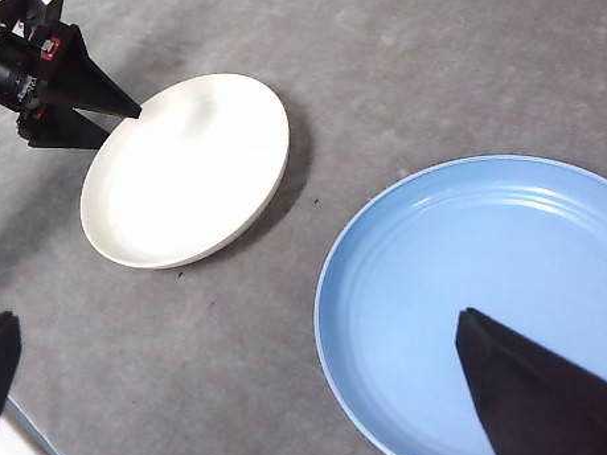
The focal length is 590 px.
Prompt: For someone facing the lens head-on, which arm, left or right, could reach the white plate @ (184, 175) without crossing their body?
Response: right

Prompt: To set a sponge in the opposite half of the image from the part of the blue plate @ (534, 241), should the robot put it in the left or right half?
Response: left

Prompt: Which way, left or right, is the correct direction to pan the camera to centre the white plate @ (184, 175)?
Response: left

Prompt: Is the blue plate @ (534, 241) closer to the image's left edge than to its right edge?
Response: no

